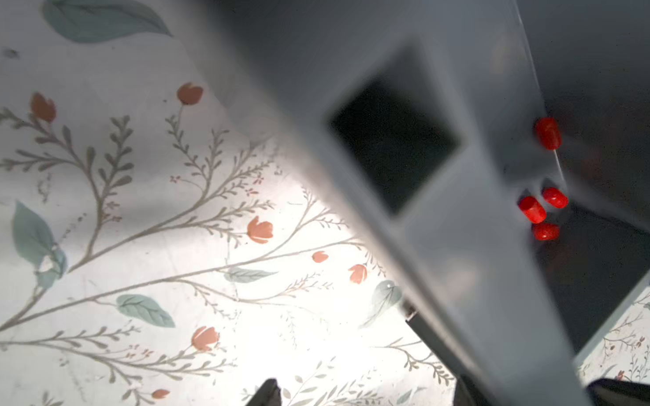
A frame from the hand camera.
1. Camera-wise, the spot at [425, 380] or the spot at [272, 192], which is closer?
spot at [272, 192]
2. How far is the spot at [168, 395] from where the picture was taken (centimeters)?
14.2
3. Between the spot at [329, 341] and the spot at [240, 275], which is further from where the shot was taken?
spot at [329, 341]
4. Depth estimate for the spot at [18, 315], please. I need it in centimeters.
11.9
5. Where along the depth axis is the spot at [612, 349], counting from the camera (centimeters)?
27.6
